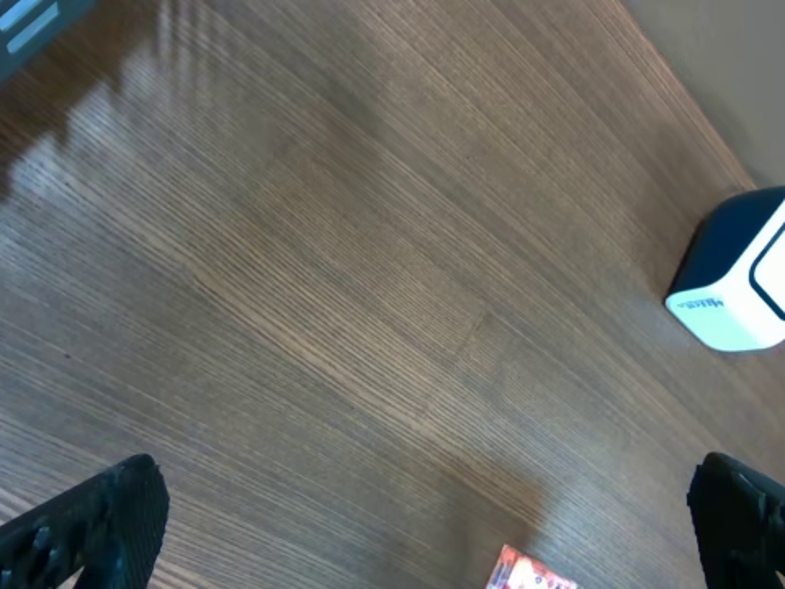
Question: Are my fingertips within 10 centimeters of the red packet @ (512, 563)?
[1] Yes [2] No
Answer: [2]

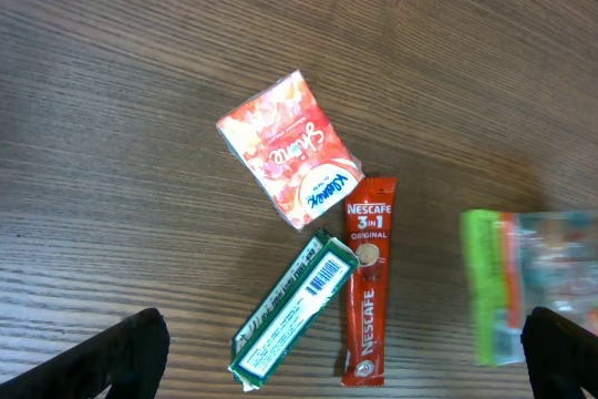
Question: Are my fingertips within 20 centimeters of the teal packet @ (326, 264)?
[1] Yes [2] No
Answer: [1]

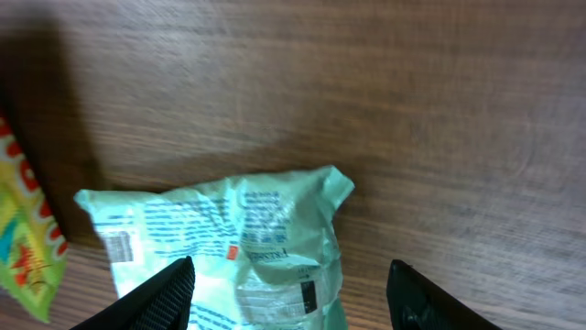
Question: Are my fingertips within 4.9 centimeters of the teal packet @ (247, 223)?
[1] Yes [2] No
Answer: [1]

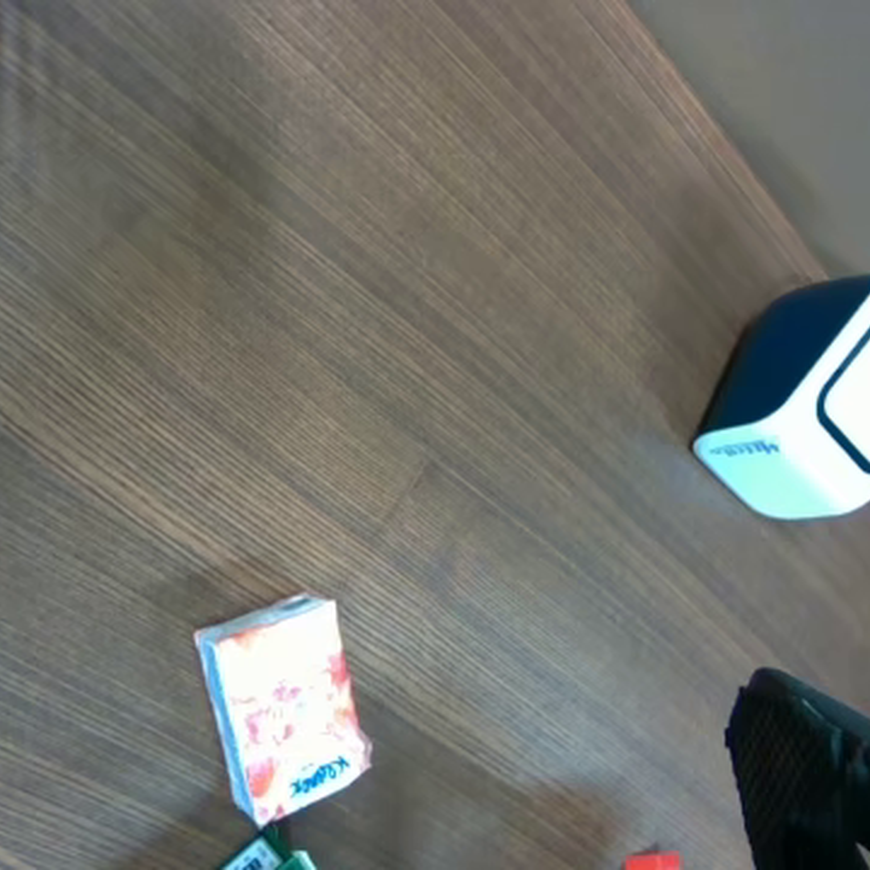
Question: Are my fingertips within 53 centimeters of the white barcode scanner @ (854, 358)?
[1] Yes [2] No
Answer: [1]

